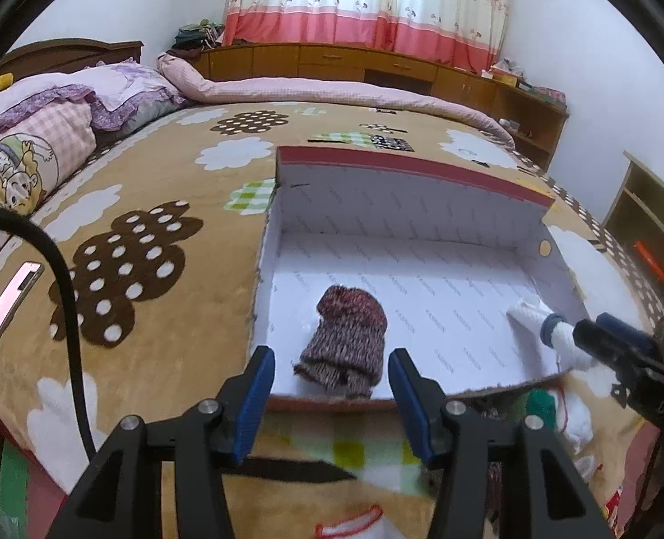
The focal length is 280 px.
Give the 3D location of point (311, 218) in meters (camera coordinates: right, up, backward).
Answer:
(-0.019, 0.046, -0.248)

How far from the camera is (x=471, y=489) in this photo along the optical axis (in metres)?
0.041

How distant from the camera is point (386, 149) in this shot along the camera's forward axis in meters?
0.548

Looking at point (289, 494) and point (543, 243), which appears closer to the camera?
point (289, 494)

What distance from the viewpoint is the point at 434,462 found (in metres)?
0.059

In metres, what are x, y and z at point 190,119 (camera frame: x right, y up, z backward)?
(-0.471, 0.511, -0.739)

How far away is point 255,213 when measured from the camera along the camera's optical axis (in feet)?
1.050

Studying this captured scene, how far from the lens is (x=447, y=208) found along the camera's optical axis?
0.782 feet

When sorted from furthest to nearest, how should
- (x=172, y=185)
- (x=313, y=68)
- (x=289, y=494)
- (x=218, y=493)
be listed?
(x=313, y=68), (x=172, y=185), (x=289, y=494), (x=218, y=493)

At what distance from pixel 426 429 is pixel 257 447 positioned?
12.3 cm

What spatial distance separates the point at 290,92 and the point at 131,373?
3.533 feet

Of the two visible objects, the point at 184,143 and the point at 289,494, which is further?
the point at 184,143

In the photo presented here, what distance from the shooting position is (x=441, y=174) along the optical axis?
0.207 m

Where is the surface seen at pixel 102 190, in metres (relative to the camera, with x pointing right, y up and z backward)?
(-0.463, 0.169, -0.399)

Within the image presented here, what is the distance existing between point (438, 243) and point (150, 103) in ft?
3.347

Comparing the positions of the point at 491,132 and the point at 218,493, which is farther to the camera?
the point at 491,132

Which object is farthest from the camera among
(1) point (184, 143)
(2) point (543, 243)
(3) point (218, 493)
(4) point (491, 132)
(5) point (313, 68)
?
(5) point (313, 68)

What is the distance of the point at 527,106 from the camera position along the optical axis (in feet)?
4.777

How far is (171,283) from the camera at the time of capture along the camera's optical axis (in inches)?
8.80

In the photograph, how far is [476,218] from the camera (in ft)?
0.806

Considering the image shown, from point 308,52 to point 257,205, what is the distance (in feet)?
7.065

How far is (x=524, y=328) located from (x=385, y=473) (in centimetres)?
18.2

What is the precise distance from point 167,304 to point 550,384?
32.5cm
